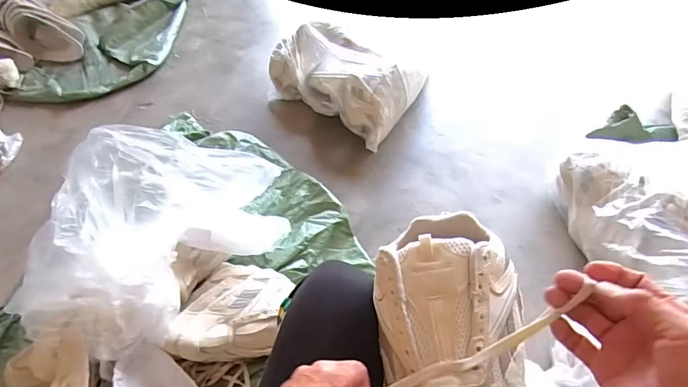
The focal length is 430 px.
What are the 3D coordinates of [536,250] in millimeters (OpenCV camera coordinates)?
(432, 127, 967)

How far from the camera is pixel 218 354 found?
2.519ft

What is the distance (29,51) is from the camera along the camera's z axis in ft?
5.719

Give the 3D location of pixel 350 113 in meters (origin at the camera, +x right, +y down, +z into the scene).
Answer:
(0.018, -0.215, 1.155)

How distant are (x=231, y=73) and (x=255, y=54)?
0.134m

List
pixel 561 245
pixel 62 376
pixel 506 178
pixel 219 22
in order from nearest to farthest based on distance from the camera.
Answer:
pixel 62 376 → pixel 561 245 → pixel 506 178 → pixel 219 22

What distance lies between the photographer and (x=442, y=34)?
5.321ft

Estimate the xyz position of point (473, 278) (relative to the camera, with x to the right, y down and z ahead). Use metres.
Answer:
(0.107, 0.070, 0.357)

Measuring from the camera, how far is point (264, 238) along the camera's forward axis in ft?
3.021

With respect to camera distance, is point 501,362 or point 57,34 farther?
point 57,34

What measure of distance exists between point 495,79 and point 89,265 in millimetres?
1233

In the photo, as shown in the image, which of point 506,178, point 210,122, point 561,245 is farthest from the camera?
point 210,122

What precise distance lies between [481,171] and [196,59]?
3.696 ft

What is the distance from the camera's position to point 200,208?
841 millimetres

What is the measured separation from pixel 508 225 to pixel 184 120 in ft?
3.235

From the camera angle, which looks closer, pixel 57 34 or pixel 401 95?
pixel 401 95

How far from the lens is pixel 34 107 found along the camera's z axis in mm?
1584

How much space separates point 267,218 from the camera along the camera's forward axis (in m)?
0.924

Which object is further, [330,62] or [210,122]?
[210,122]

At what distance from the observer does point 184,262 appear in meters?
0.818

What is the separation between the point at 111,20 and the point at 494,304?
1.996 metres

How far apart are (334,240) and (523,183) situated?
0.489 metres

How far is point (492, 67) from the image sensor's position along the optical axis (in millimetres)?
1465
